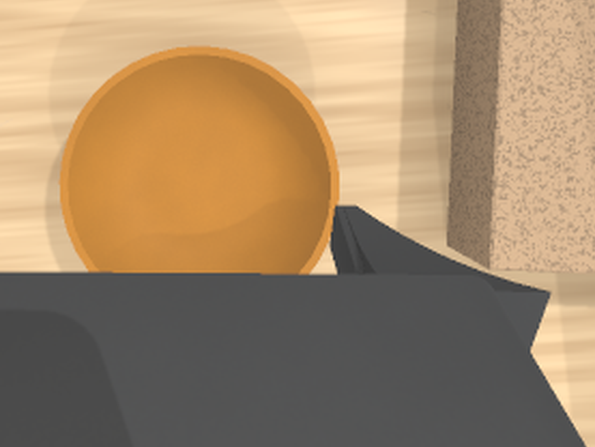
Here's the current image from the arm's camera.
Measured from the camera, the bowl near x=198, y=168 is 241 mm away.
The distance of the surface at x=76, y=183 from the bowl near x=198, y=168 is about 47 mm.
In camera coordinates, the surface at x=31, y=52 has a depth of 234 mm.
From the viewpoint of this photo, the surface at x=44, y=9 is 232 mm away.
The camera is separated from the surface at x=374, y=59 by 244 mm.
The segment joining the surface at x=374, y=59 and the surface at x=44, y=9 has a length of 131 mm.
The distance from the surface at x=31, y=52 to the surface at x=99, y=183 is 61 mm.
